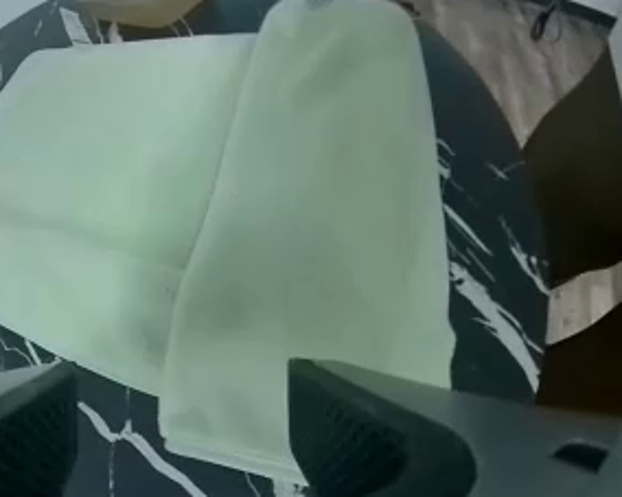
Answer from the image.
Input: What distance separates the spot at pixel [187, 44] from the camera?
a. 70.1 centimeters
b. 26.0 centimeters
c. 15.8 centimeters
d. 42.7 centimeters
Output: b. 26.0 centimeters
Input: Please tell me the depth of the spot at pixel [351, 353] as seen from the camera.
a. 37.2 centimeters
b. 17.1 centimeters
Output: b. 17.1 centimeters
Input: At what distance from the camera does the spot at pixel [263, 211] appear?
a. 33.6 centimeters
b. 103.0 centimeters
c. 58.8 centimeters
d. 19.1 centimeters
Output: d. 19.1 centimeters
